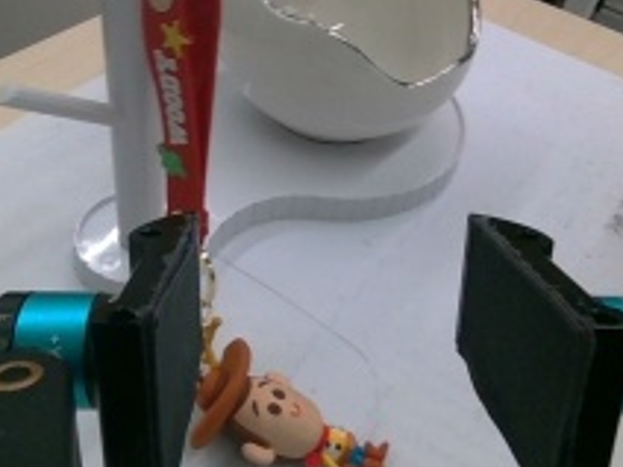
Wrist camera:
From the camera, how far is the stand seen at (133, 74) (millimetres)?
209
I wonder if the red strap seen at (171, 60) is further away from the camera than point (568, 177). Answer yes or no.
No.
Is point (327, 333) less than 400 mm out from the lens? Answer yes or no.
Yes.
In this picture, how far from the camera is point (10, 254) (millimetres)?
270
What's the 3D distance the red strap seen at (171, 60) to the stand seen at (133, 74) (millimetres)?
28
